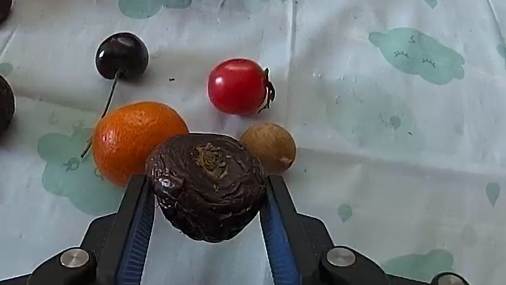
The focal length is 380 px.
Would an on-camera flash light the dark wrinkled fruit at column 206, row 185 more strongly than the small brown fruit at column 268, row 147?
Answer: yes
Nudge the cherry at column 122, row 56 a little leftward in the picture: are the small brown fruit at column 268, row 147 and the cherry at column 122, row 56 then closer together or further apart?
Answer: further apart
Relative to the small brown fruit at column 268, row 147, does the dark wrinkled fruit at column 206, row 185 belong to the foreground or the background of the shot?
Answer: the foreground
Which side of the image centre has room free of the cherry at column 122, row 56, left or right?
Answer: right
